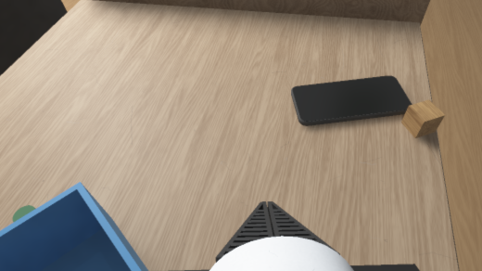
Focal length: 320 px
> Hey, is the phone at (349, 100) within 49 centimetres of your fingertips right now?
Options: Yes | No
Yes
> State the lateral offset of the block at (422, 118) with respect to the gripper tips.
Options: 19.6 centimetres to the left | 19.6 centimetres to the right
19.6 centimetres to the right
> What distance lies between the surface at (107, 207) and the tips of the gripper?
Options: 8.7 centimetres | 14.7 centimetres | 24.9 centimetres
24.9 centimetres
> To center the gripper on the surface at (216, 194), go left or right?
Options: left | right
left
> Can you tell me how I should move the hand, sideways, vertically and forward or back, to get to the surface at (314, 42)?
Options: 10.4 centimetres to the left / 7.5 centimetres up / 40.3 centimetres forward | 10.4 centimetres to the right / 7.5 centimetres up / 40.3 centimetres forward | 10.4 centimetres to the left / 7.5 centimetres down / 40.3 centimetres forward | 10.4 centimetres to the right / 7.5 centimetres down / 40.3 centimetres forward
10.4 centimetres to the right / 7.5 centimetres up / 40.3 centimetres forward
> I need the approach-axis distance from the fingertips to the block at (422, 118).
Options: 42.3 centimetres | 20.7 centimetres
20.7 centimetres
